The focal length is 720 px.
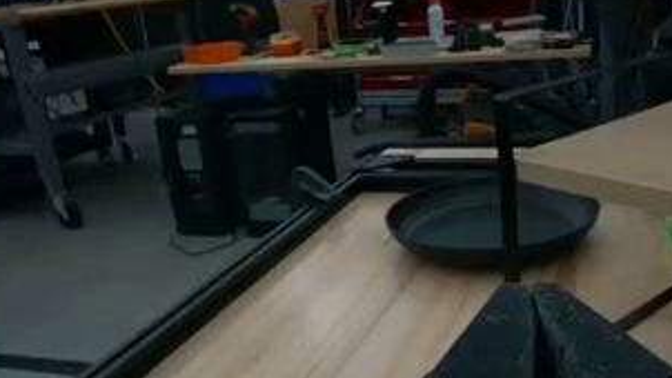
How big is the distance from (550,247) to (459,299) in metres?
0.096

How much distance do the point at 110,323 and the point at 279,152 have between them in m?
0.944

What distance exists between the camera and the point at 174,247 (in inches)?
134.33

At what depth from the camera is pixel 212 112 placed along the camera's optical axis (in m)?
3.277

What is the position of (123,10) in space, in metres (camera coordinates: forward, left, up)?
(3.882, 1.035, 0.897)

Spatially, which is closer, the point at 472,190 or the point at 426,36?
the point at 472,190

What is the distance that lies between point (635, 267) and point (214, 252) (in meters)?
2.862

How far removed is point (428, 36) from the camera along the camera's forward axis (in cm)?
339.2

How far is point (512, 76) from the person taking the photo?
112.30 inches

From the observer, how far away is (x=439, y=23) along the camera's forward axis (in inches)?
125.51

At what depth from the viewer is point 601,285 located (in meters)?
0.537

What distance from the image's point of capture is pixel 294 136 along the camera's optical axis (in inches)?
126.70

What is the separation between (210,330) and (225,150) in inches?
108.29

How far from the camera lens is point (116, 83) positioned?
12.998 ft

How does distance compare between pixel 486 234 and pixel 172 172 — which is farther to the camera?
pixel 172 172

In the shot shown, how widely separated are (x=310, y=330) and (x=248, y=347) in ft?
0.149

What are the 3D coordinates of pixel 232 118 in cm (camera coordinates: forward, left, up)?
(321.3, 42.1, 29.7)

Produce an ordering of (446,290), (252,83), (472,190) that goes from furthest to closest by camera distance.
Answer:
(252,83) → (472,190) → (446,290)

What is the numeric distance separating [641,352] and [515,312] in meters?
0.019

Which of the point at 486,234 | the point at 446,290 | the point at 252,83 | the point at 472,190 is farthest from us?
the point at 252,83

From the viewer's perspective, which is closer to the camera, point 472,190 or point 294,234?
point 294,234

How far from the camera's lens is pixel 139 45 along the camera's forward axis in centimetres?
397.2

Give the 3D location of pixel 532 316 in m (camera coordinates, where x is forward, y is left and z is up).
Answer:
(0.089, -0.025, -0.016)
